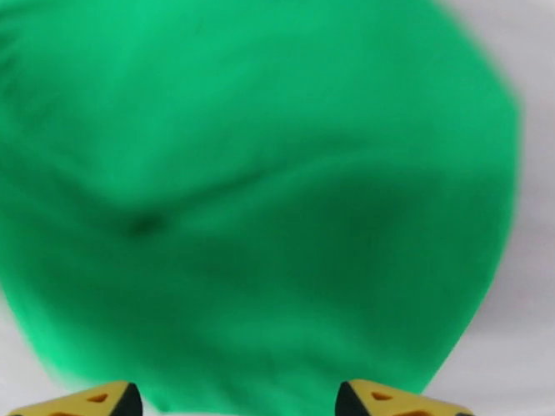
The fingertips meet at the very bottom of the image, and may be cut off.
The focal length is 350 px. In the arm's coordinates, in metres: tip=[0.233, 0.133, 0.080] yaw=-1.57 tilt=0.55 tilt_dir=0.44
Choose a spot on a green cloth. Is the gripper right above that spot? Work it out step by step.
Green cloth: at (231, 185)
Where the gripper would land: (284, 337)
Offset right in the picture ≈ -0.024 m
Offset up in the picture ≈ 0.069 m
Picture right, in the arm's axes = (cos(yaw), sin(yaw)) = (cos(-1.57), sin(-1.57)) = (0.001, -1.000)
Picture up, in the arm's axes = (-sin(yaw), cos(yaw)) = (1.000, 0.001)
Move = offset right × picture right + offset up × picture up = -0.024 × (0.001, -1.000) + 0.069 × (1.000, 0.001) = (0.069, 0.024) m
New position = tip + move = (0.233, 0.133) + (0.069, 0.024) = (0.302, 0.157) m
Distance to move = √(0.069² + 0.024²) = 0.073 m
Lined up (within 0.02 m)? 0.073 ≥ 0.02, so no
